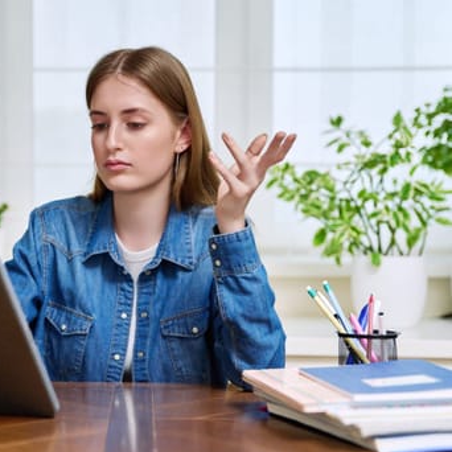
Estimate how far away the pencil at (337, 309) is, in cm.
216.4
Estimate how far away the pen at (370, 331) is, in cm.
216.9
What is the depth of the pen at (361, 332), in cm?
212.3
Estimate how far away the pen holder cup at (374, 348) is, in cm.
208.6
